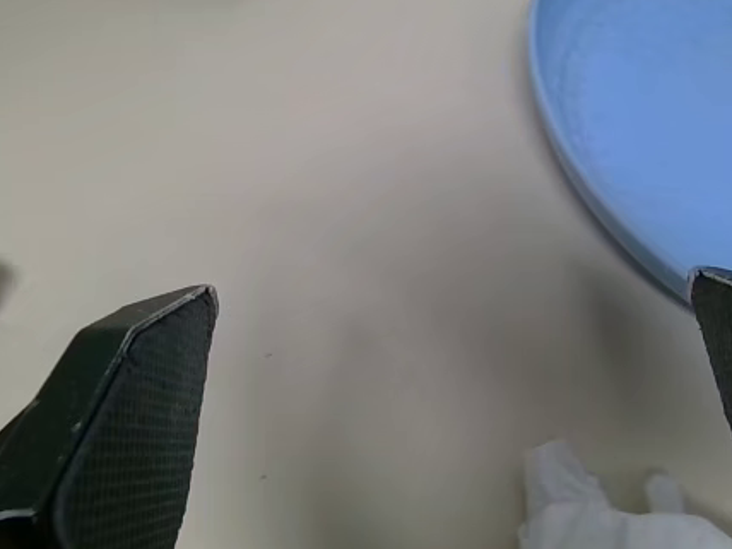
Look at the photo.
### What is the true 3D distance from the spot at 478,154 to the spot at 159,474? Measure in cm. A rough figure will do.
14 cm

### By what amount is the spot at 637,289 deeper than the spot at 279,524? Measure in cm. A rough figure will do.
3 cm

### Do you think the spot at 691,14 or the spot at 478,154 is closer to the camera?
The spot at 478,154

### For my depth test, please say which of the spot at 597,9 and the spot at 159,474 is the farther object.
The spot at 597,9

